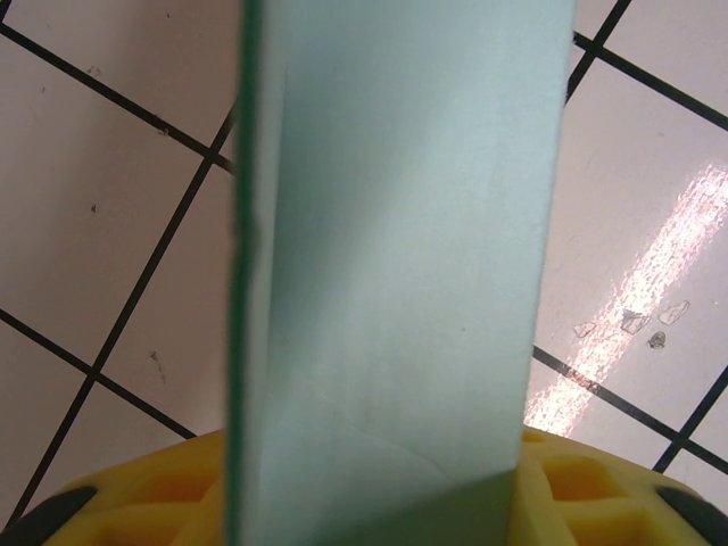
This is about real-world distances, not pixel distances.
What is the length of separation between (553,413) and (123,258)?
0.173 m

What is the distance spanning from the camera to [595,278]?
6.21 inches

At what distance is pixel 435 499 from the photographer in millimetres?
61

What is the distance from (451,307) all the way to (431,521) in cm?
3.0

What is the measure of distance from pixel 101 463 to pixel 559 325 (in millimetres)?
188

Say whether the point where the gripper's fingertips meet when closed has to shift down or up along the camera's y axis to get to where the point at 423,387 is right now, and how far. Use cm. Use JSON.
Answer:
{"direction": "up", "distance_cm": 1.9}

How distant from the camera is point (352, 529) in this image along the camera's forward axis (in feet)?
0.198

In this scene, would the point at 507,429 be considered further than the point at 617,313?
No

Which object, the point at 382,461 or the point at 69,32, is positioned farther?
the point at 69,32

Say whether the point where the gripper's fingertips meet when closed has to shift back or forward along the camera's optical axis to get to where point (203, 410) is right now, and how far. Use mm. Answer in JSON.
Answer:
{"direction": "forward", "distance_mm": 83}

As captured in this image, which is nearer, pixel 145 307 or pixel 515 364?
pixel 515 364

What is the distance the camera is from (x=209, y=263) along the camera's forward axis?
17.2 centimetres

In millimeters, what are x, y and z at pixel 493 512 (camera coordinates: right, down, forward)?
(18, 33, 63)

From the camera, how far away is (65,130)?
0.570ft

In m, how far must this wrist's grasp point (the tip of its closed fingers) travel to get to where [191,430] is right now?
0.112

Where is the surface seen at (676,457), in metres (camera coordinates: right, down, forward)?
(0.112, 0.065, 0.159)

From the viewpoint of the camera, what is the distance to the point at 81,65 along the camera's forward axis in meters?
0.171

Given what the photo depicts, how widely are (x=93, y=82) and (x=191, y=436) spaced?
0.143 m

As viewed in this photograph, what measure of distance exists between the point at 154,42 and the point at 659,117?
0.184 m

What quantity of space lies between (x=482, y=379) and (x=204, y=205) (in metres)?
0.140

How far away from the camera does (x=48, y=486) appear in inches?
7.29

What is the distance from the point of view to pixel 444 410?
0.060 meters

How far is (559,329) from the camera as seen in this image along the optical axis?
0.526 ft

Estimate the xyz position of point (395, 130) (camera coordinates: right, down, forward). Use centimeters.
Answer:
(0.4, -1.8, 5.5)

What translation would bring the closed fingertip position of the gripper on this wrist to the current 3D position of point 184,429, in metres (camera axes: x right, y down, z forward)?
(-0.072, 0.027, 0.084)
